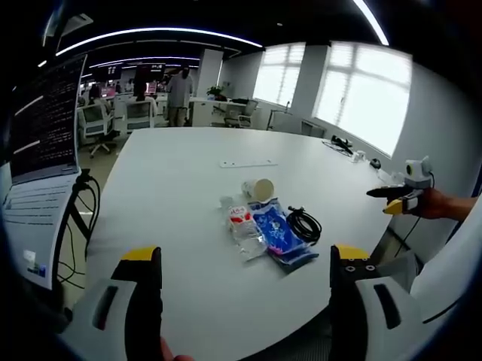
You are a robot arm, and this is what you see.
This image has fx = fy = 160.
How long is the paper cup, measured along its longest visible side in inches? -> 3.6 inches.
